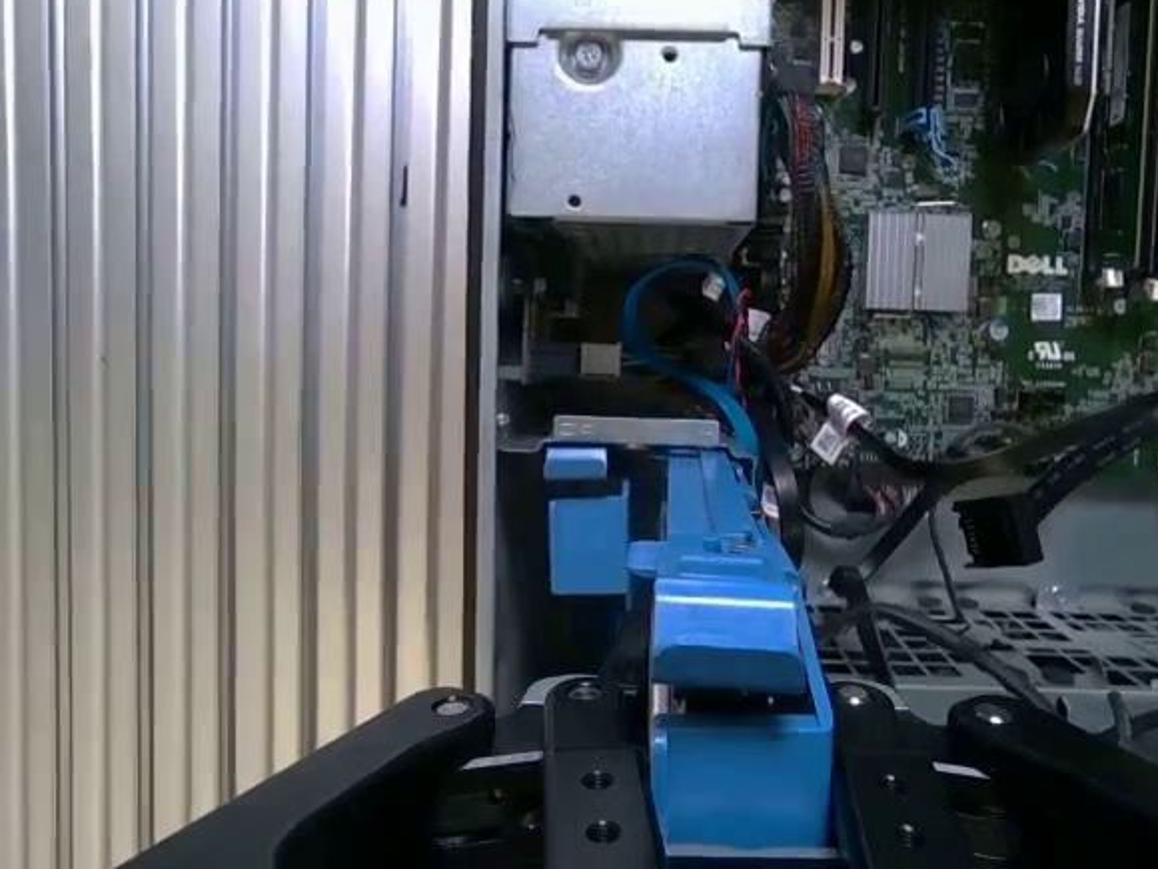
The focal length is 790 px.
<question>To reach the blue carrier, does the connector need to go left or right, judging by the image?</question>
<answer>left</answer>
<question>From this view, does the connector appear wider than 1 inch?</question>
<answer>no</answer>
